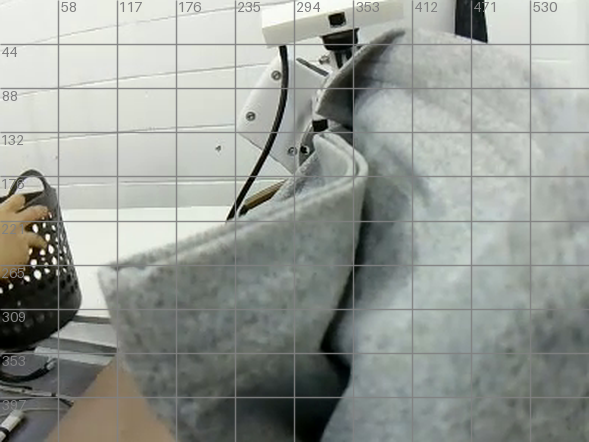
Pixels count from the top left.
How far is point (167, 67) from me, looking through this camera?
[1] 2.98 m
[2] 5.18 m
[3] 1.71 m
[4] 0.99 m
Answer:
[3] 1.71 m
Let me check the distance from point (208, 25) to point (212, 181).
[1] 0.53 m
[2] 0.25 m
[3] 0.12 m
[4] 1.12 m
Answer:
[1] 0.53 m
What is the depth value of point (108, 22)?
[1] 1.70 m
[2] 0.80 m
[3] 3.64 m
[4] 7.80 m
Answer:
[1] 1.70 m
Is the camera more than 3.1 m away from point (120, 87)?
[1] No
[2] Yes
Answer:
[1] No
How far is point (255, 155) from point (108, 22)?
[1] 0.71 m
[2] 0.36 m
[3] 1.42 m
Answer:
[1] 0.71 m
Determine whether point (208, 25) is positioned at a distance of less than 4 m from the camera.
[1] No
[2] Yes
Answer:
[2] Yes
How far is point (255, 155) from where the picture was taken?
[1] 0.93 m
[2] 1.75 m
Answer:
[2] 1.75 m
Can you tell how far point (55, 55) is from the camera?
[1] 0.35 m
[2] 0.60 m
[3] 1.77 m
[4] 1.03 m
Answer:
[3] 1.77 m
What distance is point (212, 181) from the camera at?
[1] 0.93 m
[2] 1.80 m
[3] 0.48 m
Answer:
[2] 1.80 m
